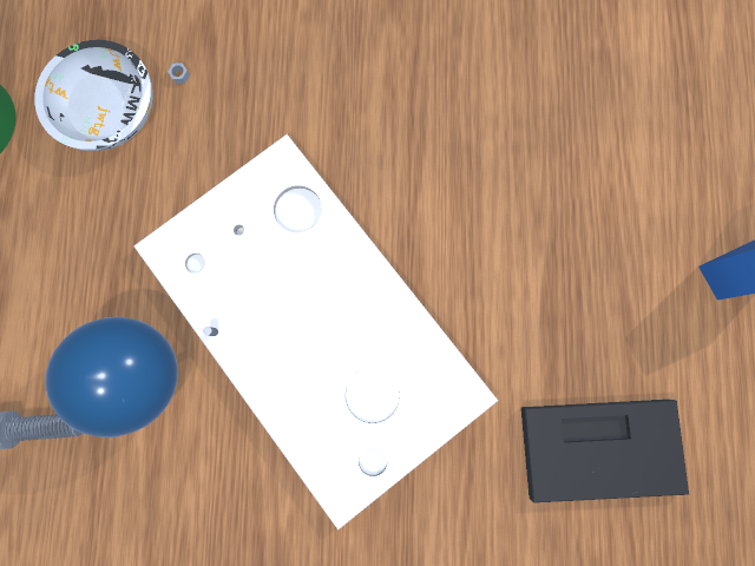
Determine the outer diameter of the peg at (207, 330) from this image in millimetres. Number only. 4
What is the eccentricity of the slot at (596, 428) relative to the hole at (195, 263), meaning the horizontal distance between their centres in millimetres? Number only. 223
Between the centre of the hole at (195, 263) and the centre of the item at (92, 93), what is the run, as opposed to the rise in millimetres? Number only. 109
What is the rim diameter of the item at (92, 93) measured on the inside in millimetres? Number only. 54
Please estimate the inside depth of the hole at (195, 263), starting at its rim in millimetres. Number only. 3
